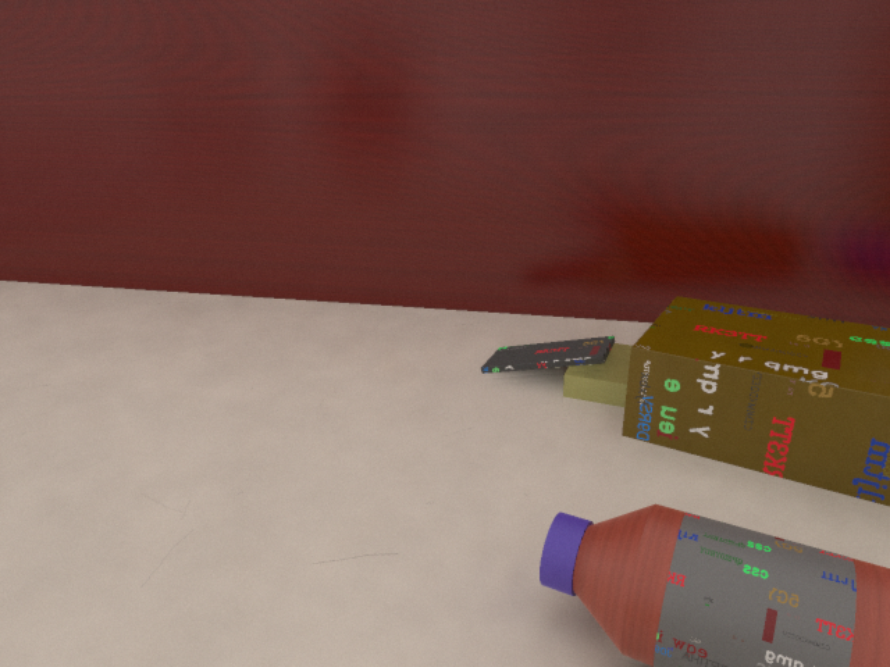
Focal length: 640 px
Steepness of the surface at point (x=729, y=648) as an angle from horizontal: 75°
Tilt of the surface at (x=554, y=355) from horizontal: 14°
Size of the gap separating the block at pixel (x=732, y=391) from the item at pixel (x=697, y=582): 118 mm
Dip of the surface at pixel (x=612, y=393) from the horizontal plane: 90°
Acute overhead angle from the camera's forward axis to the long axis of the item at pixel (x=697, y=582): 61°
